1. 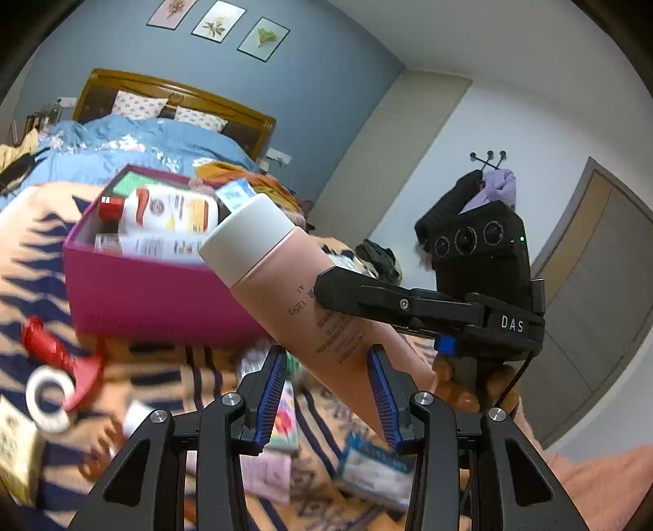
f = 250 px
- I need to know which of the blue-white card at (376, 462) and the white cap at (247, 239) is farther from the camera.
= blue-white card
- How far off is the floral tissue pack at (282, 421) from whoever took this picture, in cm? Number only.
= 20.9
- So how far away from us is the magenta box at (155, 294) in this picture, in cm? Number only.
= 18.2
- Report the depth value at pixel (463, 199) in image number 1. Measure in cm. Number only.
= 137.9
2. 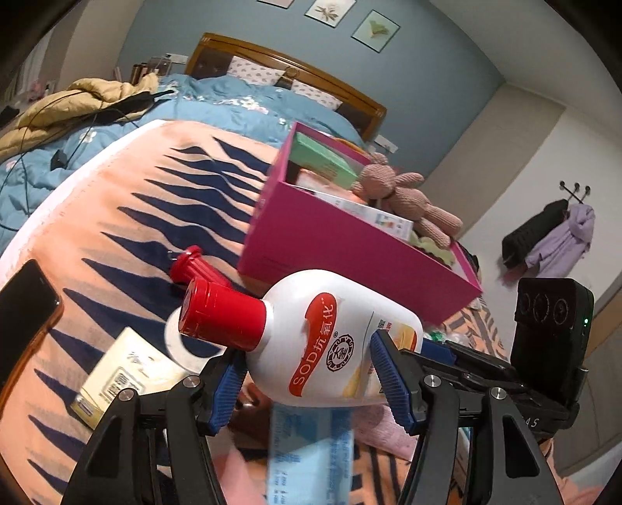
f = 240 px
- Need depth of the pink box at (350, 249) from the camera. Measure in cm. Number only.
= 20.6
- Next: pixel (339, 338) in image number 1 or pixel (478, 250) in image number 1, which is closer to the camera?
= pixel (339, 338) in image number 1
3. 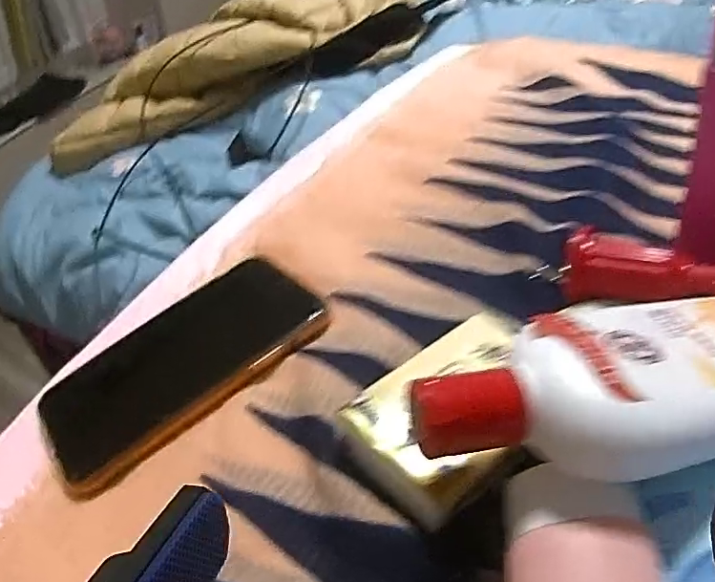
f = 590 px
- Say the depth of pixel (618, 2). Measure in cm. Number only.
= 99.7
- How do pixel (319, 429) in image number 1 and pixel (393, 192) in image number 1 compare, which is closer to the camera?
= pixel (319, 429) in image number 1
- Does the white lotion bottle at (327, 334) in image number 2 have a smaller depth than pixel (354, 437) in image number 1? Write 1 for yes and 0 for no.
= 1
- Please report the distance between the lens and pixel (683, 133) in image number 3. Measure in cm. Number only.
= 37.1
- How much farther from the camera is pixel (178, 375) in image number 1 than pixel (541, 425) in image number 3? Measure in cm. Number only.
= 4.4
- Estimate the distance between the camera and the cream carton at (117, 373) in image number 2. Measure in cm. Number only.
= 9.9
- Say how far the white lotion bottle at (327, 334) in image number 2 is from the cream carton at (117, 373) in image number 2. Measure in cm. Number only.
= 12.8
